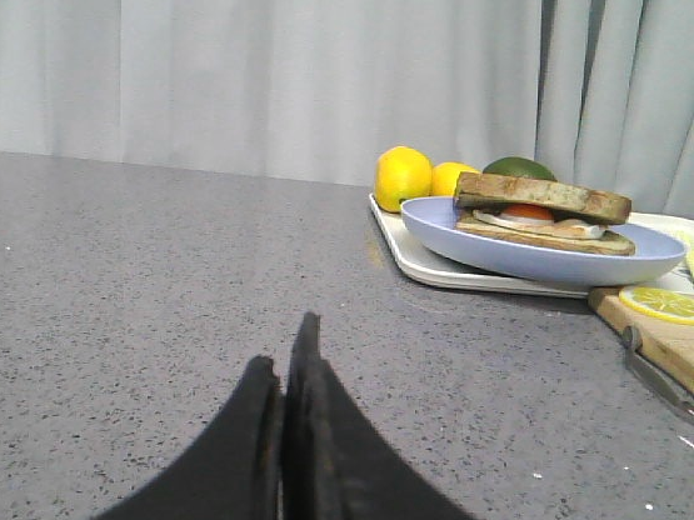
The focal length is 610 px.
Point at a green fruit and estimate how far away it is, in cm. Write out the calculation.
Location: (512, 165)
Opposite edges: (489, 163), (549, 170)
Apparent size = sqrt((549 - 489)^2 + (170 - 163)^2) = 60 px
True size ≈ 6.2 cm
Depth = focal length * true size / apparent size = 610 * 6.2 / 60 = 63.0 cm
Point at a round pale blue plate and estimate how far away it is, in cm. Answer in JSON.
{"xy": [487, 251], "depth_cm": 44.3}
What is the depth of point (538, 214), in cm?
51.3
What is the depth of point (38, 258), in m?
0.455
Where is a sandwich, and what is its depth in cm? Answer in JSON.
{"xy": [545, 214], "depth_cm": 51.3}
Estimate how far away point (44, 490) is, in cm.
23.2
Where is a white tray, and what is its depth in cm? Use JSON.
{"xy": [420, 264], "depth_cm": 50.4}
